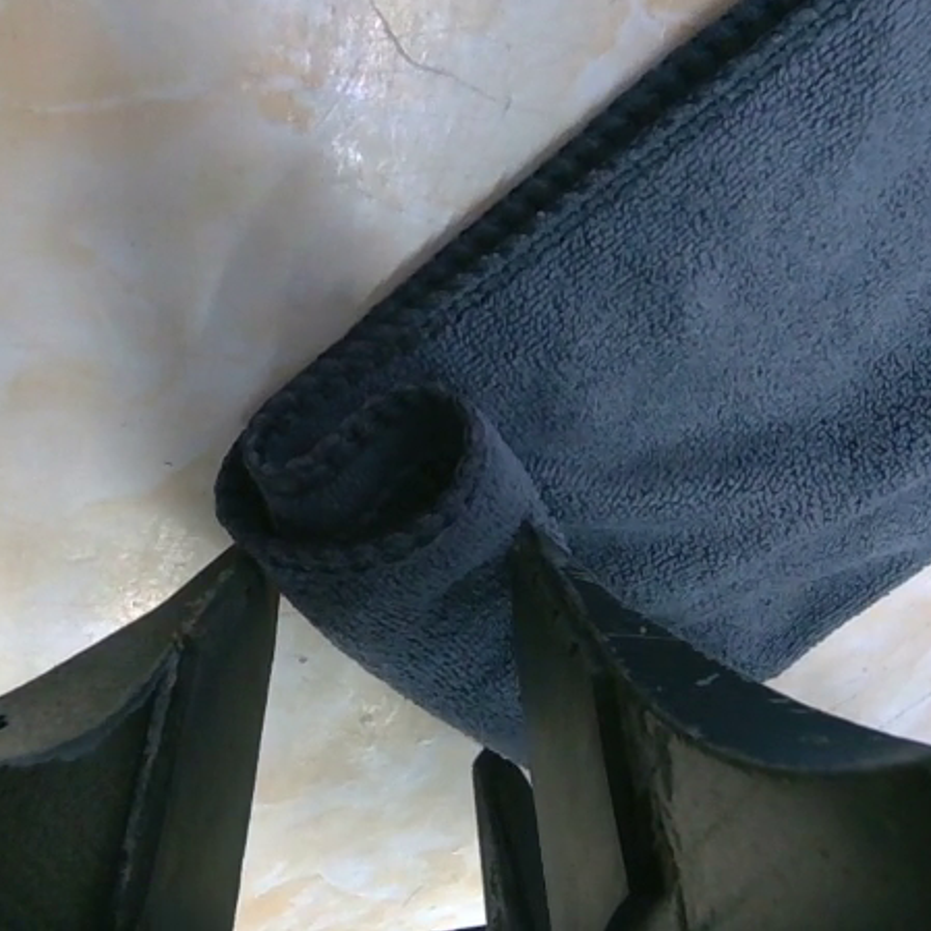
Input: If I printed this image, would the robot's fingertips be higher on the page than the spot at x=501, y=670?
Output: Yes.
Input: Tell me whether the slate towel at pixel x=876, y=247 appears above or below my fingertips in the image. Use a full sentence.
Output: In the image, the slate towel at pixel x=876, y=247 is above the fingertips.
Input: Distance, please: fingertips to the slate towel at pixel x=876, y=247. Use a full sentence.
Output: The distance separating the slate towel at pixel x=876, y=247 from the fingertips is 9.4 cm.
